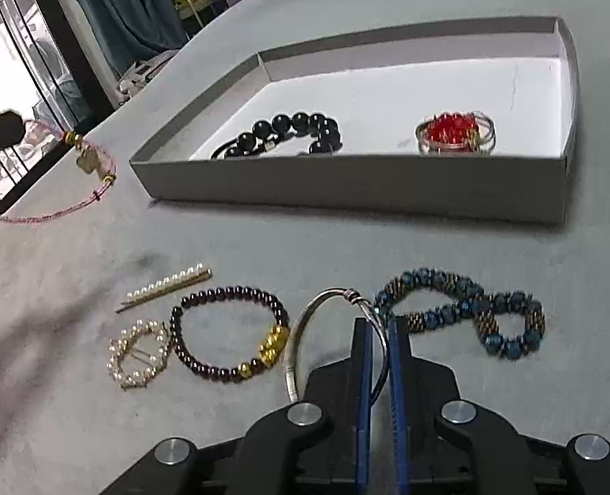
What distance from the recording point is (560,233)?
16.0cm

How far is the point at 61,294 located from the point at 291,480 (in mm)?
281

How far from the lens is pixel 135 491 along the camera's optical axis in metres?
0.061

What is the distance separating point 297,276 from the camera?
0.202 meters

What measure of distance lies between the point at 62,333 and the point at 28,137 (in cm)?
246.2

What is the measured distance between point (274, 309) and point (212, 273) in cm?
5.7

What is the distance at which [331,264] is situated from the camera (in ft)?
0.654

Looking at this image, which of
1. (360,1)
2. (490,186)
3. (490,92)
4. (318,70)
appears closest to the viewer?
(490,186)

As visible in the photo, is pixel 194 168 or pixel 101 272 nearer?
pixel 194 168

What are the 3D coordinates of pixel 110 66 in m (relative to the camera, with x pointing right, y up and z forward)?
(-1.008, 0.873, 1.816)

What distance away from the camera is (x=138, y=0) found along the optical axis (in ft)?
5.735

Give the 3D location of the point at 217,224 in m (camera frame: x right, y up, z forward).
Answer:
(-0.055, 0.014, 0.261)

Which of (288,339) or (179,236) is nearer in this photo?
(288,339)

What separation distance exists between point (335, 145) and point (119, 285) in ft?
0.550

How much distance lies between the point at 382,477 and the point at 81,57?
2.337 meters

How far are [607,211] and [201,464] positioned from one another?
0.614ft

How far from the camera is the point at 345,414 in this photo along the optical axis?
0.080m

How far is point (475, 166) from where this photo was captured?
0.526 ft

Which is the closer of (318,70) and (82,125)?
(318,70)

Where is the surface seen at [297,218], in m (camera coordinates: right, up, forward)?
(-0.004, 0.016, 0.234)

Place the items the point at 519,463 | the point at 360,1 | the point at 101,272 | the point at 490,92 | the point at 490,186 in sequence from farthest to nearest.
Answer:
the point at 360,1, the point at 101,272, the point at 490,92, the point at 490,186, the point at 519,463

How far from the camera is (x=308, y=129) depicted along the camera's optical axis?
29.1cm

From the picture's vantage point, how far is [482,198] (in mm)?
171
